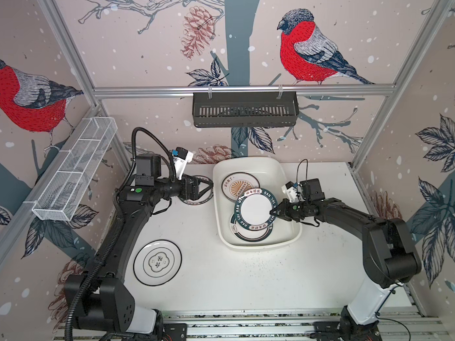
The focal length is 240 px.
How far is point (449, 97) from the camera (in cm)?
70.1
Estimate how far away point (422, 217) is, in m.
0.824
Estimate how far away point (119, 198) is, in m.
0.554
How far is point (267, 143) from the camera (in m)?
1.195
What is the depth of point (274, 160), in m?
1.144
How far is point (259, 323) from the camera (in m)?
0.784
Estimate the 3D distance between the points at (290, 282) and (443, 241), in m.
0.494
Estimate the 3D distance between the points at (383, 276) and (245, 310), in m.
0.485
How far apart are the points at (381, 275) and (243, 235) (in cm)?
54.0
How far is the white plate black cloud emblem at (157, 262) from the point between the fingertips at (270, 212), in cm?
47.6
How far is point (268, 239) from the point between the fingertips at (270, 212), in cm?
11.0
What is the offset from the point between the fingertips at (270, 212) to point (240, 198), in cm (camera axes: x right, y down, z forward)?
-11.7, -5.2, 5.4
